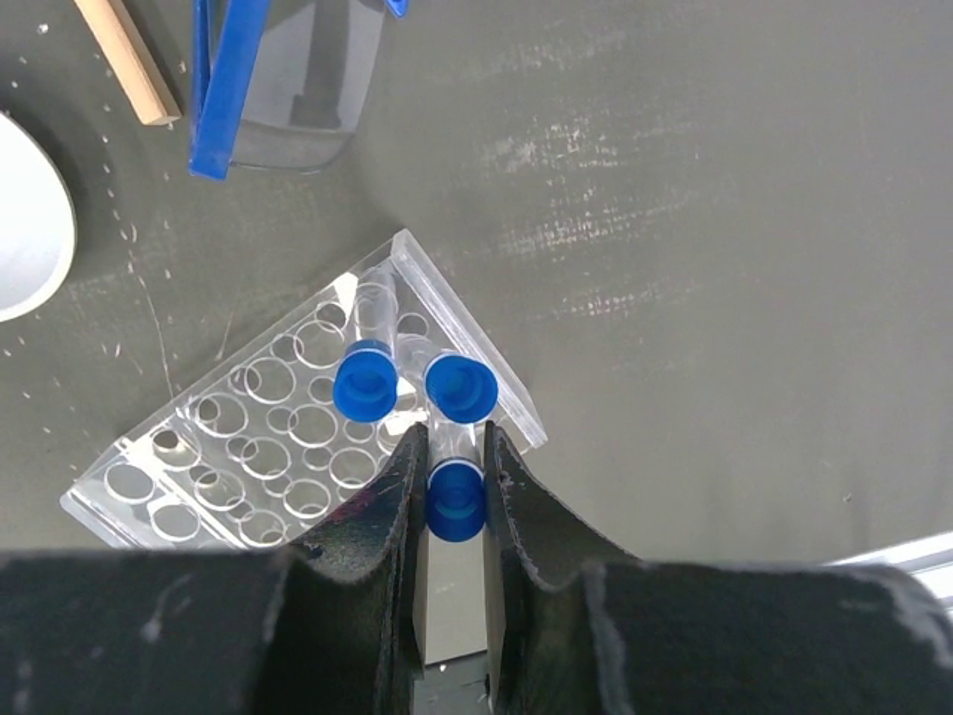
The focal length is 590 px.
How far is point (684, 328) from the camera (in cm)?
21.3
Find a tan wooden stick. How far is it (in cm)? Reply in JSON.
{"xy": [134, 48], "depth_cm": 15.5}
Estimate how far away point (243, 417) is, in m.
0.210
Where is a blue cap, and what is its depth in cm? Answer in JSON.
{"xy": [454, 490], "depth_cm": 11.8}
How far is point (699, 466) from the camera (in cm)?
23.7
